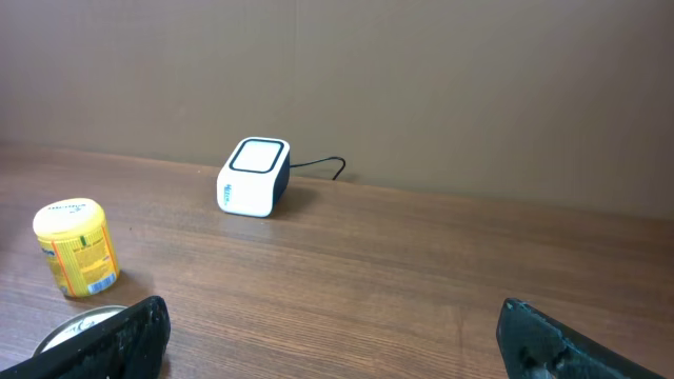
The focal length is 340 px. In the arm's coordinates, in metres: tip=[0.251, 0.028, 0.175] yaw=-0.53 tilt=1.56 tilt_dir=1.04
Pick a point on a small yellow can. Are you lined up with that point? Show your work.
Small yellow can: pixel (74, 247)
Going straight down, the gripper lands: below the image
Gap right in the image ≈ -0.249 m
Gap up in the image ≈ 0.199 m
Image right, in the arm's axes = (cos(yaw), sin(yaw)) = (cos(-0.53), sin(-0.53)) = (0.863, -0.506)
Image up, in the arm's axes = (-sin(yaw), cos(yaw)) = (0.506, 0.863)
Move = gap right × image right + gap up × image up = -0.249 × (0.863, -0.506) + 0.199 × (0.506, 0.863) = (-0.114, 0.298) m
New position = tip + move = (0.251, 0.028) + (-0.114, 0.298) = (0.137, 0.326) m
Length of the move = √((-0.114)² + 0.298²) = 0.319 m
Lined up (within 0.02 m)? 0.319 ≥ 0.02, so no
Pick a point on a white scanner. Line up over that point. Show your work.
White scanner: pixel (254, 178)
Going straight down, the gripper lands: below the image
Gap right in the image ≈ -0.116 m
Gap up in the image ≈ 0.392 m
Image right, in the arm's axes = (cos(yaw), sin(yaw)) = (cos(-0.53), sin(-0.53)) = (0.863, -0.506)
Image up, in the arm's axes = (-sin(yaw), cos(yaw)) = (0.506, 0.863)
Move = gap right × image right + gap up × image up = -0.116 × (0.863, -0.506) + 0.392 × (0.506, 0.863) = (0.098, 0.397) m
New position = tip + move = (0.251, 0.028) + (0.098, 0.397) = (0.349, 0.425) m
Length of the move = √(0.098² + 0.397²) = 0.409 m
Lined up before the move (within 0.02 m)? 0.409 ≥ 0.02, so no
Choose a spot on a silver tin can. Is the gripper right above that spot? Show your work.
Silver tin can: pixel (73, 325)
Going straight down, the gripper lands: below the image
Gap right in the image ≈ -0.211 m
Gap up in the image ≈ 0.133 m
Image right, in the arm's axes = (cos(yaw), sin(yaw)) = (cos(-0.53), sin(-0.53)) = (0.863, -0.506)
Image up, in the arm's axes = (-sin(yaw), cos(yaw)) = (0.506, 0.863)
Move = gap right × image right + gap up × image up = -0.211 × (0.863, -0.506) + 0.133 × (0.506, 0.863) = (-0.115, 0.222) m
New position = tip + move = (0.251, 0.028) + (-0.115, 0.222) = (0.136, 0.250) m
Length of the move = √((-0.115)² + 0.222²) = 0.250 m
Lined up (within 0.02 m)? 0.250 ≥ 0.02, so no
